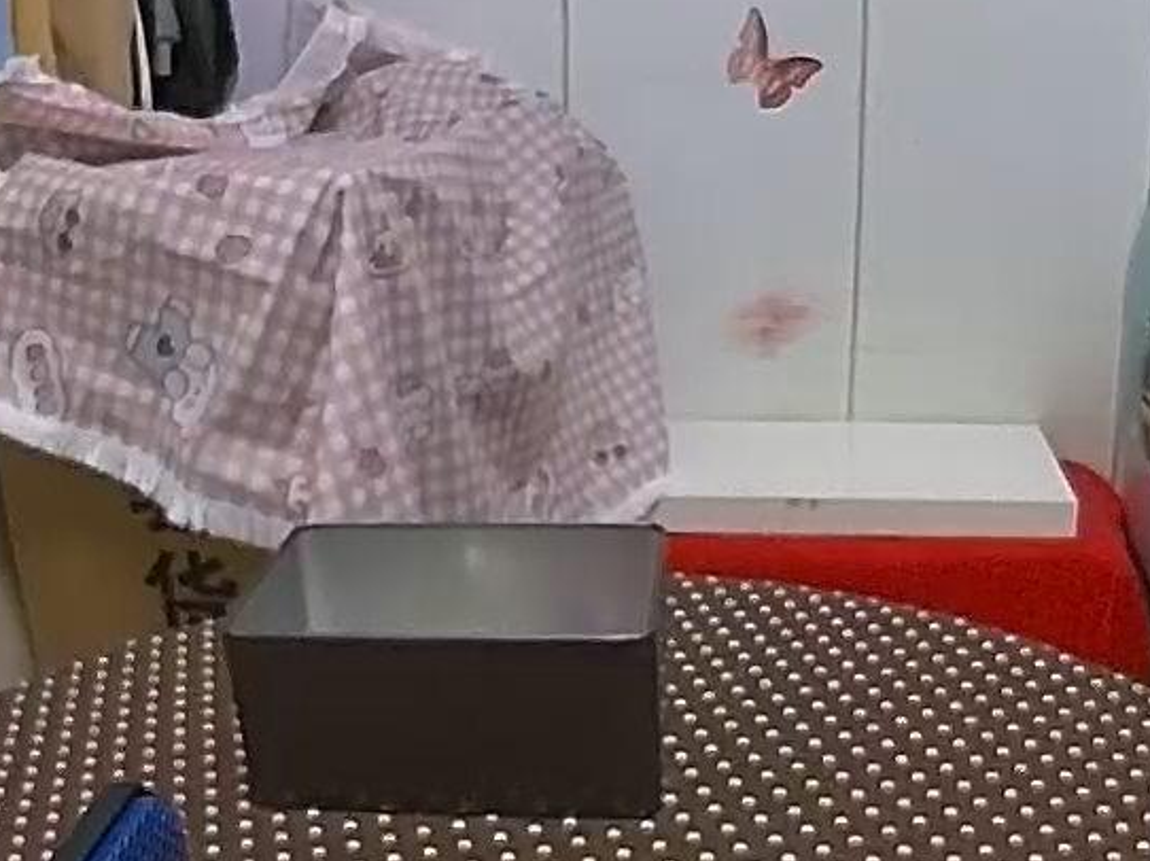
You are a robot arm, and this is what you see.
Q: What distance separates the pink checked cloth from the camera?
(a) 1.070 m (b) 0.704 m
A: (a) 1.070 m
Q: For a 0.24 m opening, is the dark grey box narrow enough?
(a) No (b) Yes
A: (b) Yes
